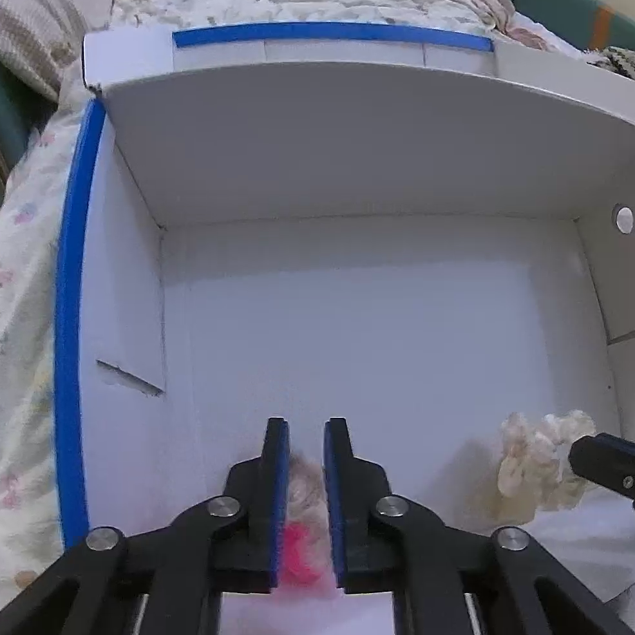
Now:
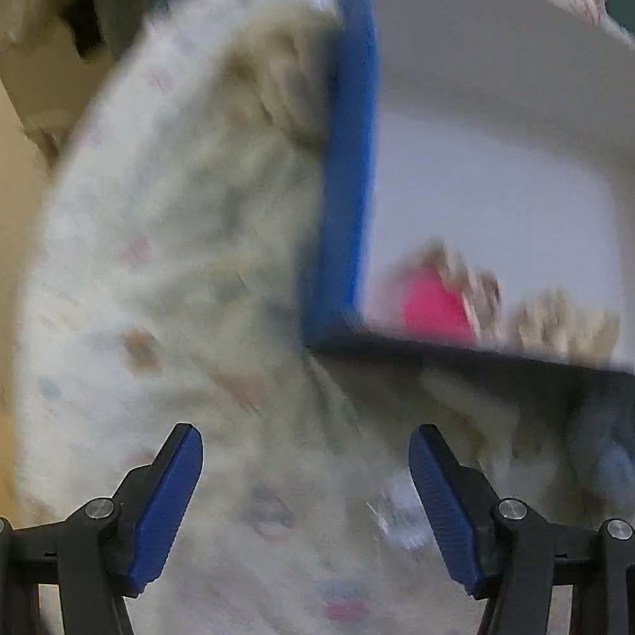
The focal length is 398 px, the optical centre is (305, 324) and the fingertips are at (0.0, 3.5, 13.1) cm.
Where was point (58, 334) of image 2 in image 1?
out of view
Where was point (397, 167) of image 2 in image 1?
[248, 335]
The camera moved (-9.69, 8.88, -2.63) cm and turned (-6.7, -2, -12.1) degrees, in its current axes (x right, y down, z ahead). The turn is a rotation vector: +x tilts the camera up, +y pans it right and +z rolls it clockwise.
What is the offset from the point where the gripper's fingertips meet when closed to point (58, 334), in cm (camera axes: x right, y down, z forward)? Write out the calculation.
Same point in image 1: out of view, so can't triangulate
Depth: about 20.2 cm
Right of the camera: about -14.5 cm
Down from the camera: about 0.6 cm
Offset = (right, down, depth) - fingertips = (-14.5, 0.6, 20.2) - (0.0, 3.5, 13.1) = (-14.5, -2.9, 7.1) cm
Between the fingers? no
